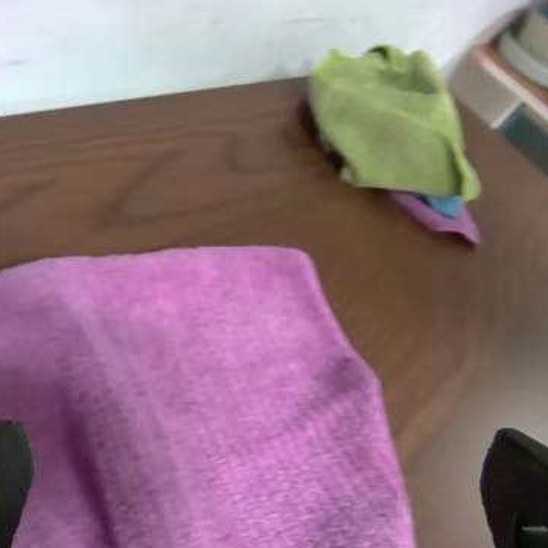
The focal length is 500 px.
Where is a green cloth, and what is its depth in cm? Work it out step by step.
Pixel: (387, 116)
Edges: (334, 146), (455, 109)
Size in pixels = sqrt((455 - 334)**2 + (146 - 109)**2) = 127 px
Actual size ~ 11.9 cm
Distance = focal length * actual size / size in pixels = 500 * 11.9 / 127 = 46.9 cm
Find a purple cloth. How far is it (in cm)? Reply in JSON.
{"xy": [169, 363], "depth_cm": 27.3}
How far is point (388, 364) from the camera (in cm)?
35.4
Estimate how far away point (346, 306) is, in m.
0.372
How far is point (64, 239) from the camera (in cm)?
29.9
